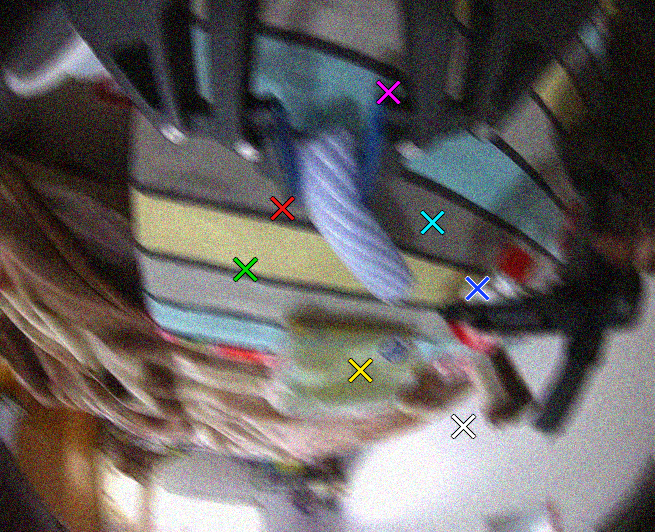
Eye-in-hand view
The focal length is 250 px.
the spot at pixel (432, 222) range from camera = 0.168m
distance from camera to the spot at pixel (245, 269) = 0.173m
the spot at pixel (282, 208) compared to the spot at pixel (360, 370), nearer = the spot at pixel (282, 208)
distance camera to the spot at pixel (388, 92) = 0.109m
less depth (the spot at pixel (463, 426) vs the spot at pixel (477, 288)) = the spot at pixel (477, 288)
